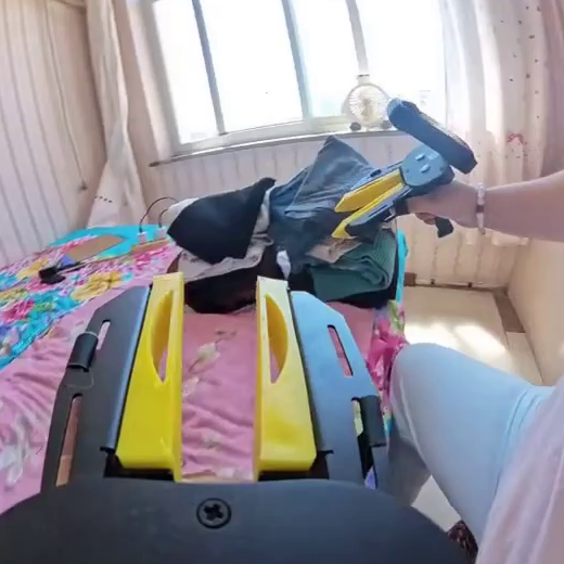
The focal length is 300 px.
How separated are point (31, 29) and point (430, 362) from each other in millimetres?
2743

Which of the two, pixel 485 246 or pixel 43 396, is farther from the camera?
pixel 485 246

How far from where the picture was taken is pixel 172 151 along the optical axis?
2.078 m

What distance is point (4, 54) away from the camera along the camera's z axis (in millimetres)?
1043

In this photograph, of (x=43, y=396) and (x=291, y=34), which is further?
(x=291, y=34)

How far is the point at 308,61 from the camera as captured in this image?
1545mm

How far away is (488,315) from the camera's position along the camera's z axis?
1.569 meters

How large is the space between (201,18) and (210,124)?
771 mm

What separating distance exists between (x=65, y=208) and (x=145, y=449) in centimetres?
228.4

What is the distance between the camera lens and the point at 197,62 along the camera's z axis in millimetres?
1736

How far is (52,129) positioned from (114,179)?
23.07 inches

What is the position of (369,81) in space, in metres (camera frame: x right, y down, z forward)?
(0.497, -1.030, 1.382)

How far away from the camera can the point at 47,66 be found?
1.348 m

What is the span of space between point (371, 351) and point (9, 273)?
5.836 feet

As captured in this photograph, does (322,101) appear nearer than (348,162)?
No

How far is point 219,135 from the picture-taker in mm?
1956

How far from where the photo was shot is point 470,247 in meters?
1.667

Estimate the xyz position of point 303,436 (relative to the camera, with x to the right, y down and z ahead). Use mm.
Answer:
(6, 37, 69)

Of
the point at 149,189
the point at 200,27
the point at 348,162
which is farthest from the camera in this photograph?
the point at 149,189

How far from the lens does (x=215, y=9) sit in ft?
4.944

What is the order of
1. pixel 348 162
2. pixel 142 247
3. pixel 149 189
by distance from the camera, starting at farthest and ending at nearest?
pixel 149 189
pixel 142 247
pixel 348 162

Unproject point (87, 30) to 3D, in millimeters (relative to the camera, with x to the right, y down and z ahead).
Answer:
(-1413, -1977, 1539)

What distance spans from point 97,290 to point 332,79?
1677 mm
